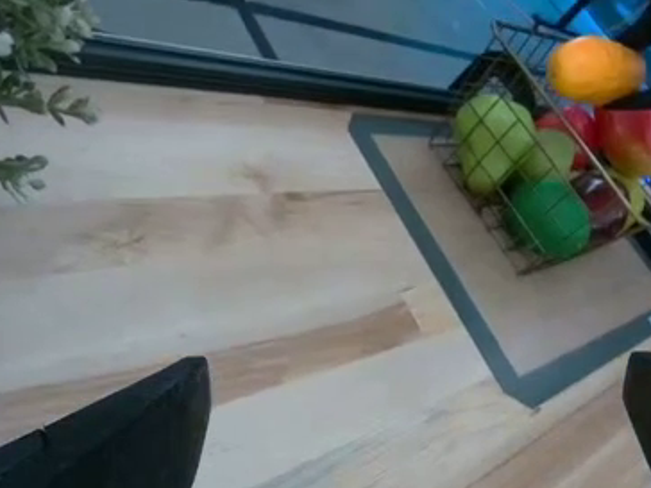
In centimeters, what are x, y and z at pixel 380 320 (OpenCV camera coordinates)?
(3.8, 5.3, 39.7)

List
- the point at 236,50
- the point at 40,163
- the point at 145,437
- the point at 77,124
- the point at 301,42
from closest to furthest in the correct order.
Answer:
the point at 145,437 < the point at 40,163 < the point at 77,124 < the point at 236,50 < the point at 301,42

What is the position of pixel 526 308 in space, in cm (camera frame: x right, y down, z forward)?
(17.9, 5.7, 50.3)

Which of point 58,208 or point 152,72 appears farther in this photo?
point 152,72

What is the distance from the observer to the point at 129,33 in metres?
1.77

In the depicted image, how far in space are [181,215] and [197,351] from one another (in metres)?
0.09

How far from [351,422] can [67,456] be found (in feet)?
0.92

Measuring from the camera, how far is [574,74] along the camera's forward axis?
481mm

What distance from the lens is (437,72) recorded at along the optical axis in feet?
9.24

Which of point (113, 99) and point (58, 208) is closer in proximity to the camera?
point (58, 208)

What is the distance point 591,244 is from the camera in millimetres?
574

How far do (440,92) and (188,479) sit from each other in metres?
0.58

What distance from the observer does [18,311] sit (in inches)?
10.83

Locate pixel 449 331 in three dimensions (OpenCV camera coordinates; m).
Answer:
(0.094, 0.066, 0.428)

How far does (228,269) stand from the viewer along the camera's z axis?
354 mm

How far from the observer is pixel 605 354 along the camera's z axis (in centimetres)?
53.0

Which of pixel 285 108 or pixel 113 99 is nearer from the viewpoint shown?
pixel 113 99

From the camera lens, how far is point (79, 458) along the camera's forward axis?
0.07 meters

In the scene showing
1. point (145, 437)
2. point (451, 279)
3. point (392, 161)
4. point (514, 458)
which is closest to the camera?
point (145, 437)

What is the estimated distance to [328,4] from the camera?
259.9 cm

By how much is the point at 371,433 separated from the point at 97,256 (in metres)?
0.18

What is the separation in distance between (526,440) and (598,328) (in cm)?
20.4

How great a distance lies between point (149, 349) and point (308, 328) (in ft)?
0.33
